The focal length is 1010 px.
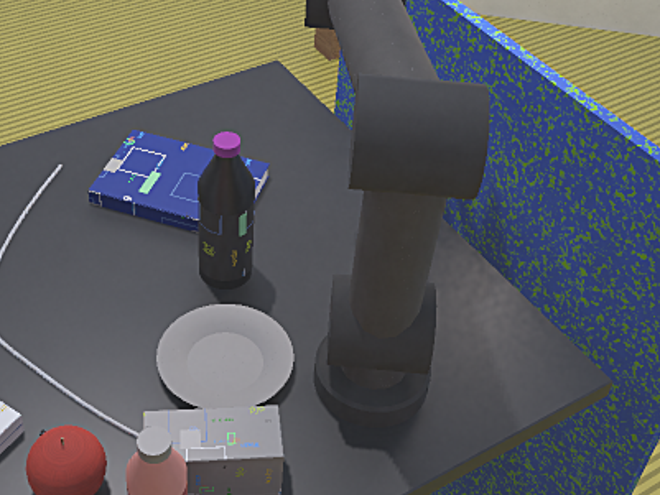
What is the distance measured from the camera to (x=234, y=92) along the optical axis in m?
1.508

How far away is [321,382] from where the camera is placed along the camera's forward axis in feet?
3.586

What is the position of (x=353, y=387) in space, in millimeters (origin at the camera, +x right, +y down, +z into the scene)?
(24, 148, 1087)

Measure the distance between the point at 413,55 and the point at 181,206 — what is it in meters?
0.491

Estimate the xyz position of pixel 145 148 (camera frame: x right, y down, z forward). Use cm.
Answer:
(-25.1, -13.5, 136.3)

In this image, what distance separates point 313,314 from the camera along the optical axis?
1.203 meters

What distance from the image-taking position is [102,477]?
984 millimetres

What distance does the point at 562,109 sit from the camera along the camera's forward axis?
127.0 cm

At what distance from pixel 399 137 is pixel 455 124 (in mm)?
45

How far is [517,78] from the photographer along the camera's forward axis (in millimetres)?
1319

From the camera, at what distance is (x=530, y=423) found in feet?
3.664

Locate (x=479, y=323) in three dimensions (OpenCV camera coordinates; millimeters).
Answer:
(177, 89, 1215)

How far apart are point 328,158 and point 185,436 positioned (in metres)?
0.545

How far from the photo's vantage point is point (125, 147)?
136.2 cm

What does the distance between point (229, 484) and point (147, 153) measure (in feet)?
1.726

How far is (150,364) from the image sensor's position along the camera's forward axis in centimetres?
113.0
